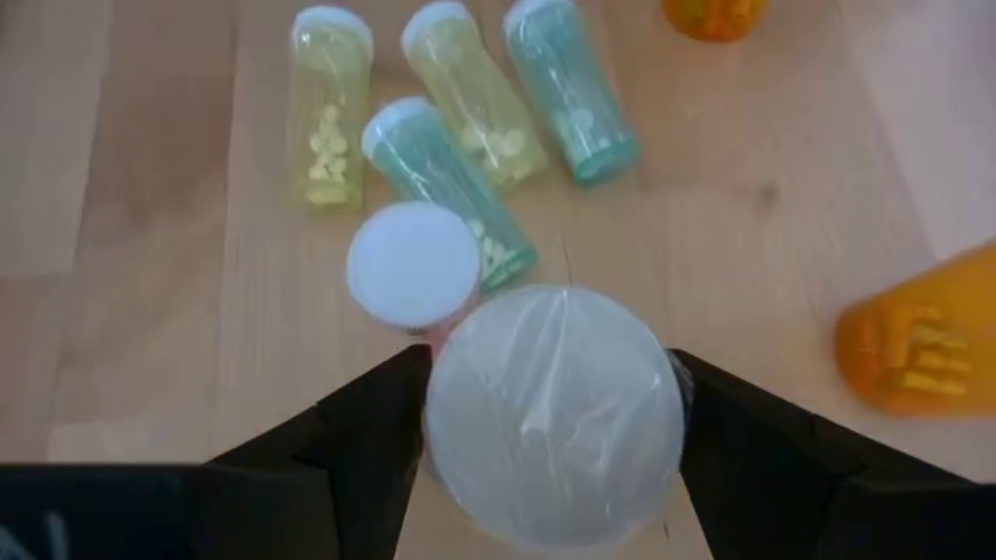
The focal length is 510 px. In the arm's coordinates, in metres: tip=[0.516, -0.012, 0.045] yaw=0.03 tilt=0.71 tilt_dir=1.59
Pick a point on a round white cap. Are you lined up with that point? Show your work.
Round white cap: at (402, 108)
Spot straight below the gripper: (549, 373)
Gap right in the image ≈ -0.041 m
Gap up in the image ≈ 0.083 m
Image right, in the arm's axes = (cos(yaw), sin(yaw)) = (cos(0.03), sin(0.03)) = (1.000, 0.030)
Image up, in the arm's axes = (-sin(yaw), cos(yaw)) = (-0.030, 1.000)
Move = gap right × image right + gap up × image up = -0.041 × (1.000, 0.030) + 0.083 × (-0.030, 1.000) = (-0.043, 0.082) m
New position = tip + move = (0.516, -0.012) + (-0.043, 0.082) = (0.473, 0.070) m
Length of the move = √((-0.043)² + 0.082²) = 0.093 m
Lined up (within 0.02 m)? 0.093 ≥ 0.02, so no
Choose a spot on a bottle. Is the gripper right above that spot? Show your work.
Bottle: at (330, 33)
Spot straight below the gripper: (549, 373)
Gap right in the image ≈ -0.066 m
Gap up in the image ≈ 0.114 m
Image right, in the arm's axes = (cos(yaw), sin(yaw)) = (cos(0.03), sin(0.03)) = (1.000, 0.030)
Image up, in the arm's axes = (-sin(yaw), cos(yaw)) = (-0.030, 1.000)
Move = gap right × image right + gap up × image up = -0.066 × (1.000, 0.030) + 0.114 × (-0.030, 1.000) = (-0.069, 0.112) m
New position = tip + move = (0.516, -0.012) + (-0.069, 0.112) = (0.447, 0.100) m
Length of the move = √((-0.069)² + 0.112²) = 0.132 m
Lined up (within 0.02 m)? 0.132 ≥ 0.02, so no
